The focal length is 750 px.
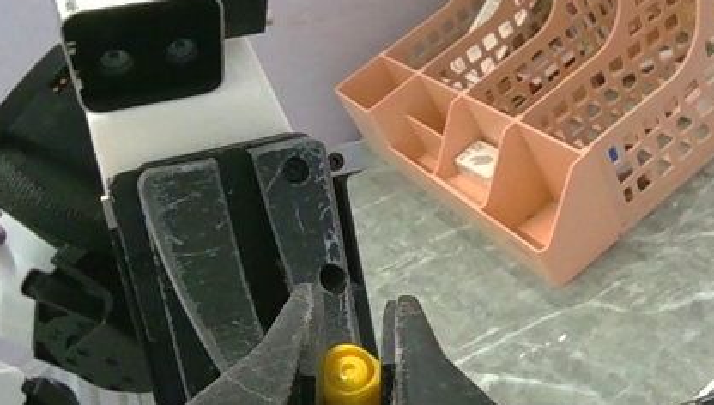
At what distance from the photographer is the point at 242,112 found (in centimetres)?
23.2

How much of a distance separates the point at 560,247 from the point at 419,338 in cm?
44.5

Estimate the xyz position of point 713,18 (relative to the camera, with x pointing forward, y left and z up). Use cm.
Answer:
(52.0, -25.5, 13.2)

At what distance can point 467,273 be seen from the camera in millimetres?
616

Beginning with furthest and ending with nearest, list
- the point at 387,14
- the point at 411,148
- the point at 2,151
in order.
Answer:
the point at 387,14
the point at 411,148
the point at 2,151

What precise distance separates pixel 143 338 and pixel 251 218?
5.2cm

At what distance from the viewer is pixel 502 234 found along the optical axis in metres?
0.588

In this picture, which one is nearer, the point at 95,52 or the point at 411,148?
the point at 95,52

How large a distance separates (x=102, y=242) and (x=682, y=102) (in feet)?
1.402

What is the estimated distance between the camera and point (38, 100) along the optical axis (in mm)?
284

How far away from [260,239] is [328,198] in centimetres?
2.3

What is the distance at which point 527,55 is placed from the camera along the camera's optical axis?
658mm

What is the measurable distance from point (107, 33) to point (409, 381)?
14.3 cm

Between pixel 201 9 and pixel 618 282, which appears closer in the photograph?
pixel 201 9

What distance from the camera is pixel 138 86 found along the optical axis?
0.219 meters

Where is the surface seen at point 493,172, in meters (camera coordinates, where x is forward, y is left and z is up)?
(0.592, -0.109, 0.024)

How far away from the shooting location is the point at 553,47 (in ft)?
2.245

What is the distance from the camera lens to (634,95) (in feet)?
2.101

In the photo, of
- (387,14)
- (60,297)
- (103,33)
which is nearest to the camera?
(103,33)

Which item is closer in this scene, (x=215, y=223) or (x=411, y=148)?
(x=215, y=223)

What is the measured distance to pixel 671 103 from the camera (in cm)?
53.6

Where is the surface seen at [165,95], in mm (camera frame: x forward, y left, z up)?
(225, 57, 32)

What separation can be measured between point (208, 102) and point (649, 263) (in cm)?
40.3
